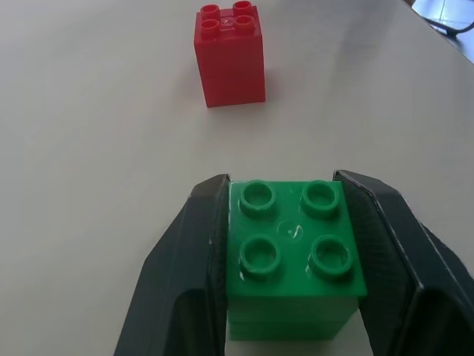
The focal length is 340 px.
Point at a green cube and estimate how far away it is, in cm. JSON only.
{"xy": [296, 252], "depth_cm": 7.8}
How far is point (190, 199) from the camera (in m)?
0.078
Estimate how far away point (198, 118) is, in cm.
17.0
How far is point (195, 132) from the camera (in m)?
0.163
